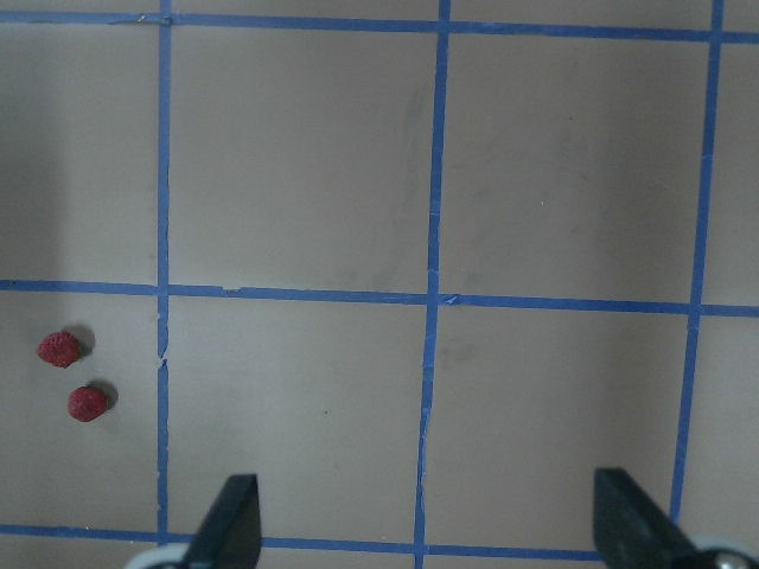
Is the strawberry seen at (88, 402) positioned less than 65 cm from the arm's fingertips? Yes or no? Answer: Yes
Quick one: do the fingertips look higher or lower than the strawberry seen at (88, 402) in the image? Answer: Lower
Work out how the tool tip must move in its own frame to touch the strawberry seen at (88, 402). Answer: Left 27.5 cm, down 7.9 cm, forward 31.6 cm
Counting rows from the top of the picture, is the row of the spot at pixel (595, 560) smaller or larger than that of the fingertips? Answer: Larger
